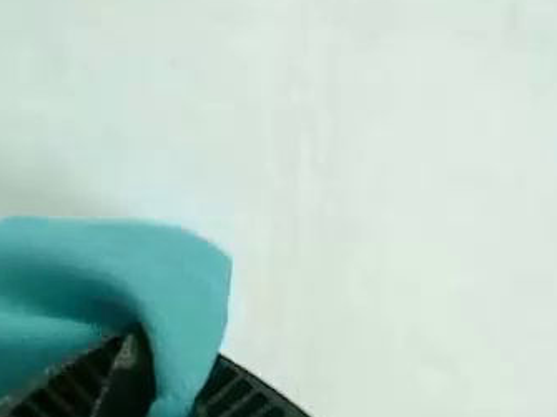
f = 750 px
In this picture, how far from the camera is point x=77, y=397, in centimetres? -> 10.8
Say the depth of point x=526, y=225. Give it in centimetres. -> 29.2
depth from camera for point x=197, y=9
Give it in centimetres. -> 28.6
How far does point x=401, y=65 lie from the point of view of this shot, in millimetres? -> 302
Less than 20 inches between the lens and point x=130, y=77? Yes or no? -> Yes
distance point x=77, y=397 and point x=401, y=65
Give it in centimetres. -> 22.5
